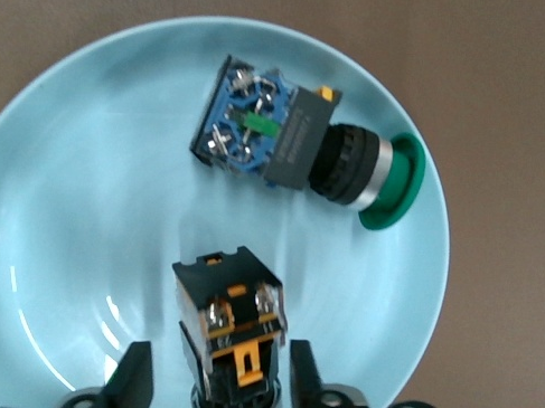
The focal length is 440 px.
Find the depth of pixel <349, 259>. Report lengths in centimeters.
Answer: 18.6 centimeters
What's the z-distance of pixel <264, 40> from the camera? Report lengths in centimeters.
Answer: 14.7 centimeters
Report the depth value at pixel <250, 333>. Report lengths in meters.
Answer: 0.133 meters
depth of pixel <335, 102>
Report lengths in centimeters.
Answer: 14.3 centimeters
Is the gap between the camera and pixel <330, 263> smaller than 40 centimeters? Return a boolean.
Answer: true
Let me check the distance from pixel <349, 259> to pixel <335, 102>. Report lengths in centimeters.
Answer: 7.2 centimeters
